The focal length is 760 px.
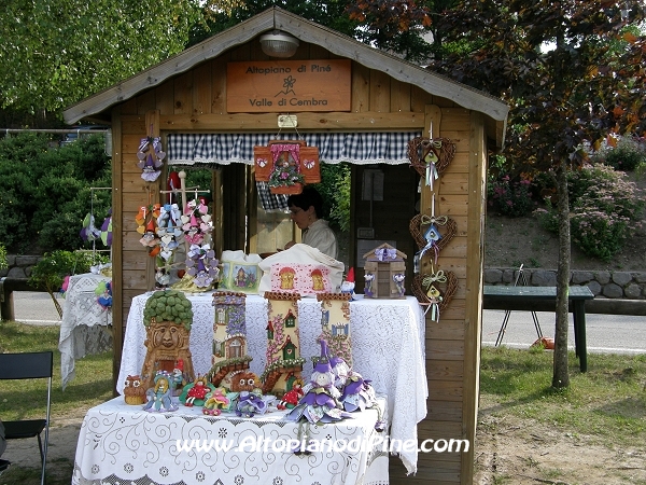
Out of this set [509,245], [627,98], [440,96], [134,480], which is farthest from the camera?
[509,245]

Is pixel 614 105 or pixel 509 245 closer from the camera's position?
pixel 614 105

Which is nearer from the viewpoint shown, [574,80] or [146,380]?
[146,380]

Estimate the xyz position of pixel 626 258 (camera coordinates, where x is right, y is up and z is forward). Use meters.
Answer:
(6.61, -0.34, 16.64)

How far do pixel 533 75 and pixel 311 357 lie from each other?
441 centimetres

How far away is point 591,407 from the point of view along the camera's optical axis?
26.9ft

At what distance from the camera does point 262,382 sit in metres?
5.20

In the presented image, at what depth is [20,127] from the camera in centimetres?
2422

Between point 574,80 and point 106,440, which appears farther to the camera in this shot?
point 574,80

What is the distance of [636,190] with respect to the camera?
17.8 m

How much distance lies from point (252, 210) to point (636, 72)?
4.52 meters

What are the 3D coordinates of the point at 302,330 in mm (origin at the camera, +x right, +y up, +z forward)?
(-155, -648, 5641)

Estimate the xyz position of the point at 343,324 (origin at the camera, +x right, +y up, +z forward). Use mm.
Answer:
(145, -571, 5289)

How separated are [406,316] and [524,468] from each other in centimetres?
201

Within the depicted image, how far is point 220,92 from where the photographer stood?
6.22m

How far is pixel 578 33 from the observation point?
26.0 feet

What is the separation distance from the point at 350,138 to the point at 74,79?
21.5 feet

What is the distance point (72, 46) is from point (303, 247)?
5.93 meters

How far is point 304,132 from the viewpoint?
20.2ft

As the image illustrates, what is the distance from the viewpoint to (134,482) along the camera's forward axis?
4.64m

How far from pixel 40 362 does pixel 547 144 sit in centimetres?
534

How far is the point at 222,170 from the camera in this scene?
888 centimetres

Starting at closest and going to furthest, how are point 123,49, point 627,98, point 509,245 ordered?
point 627,98 < point 123,49 < point 509,245
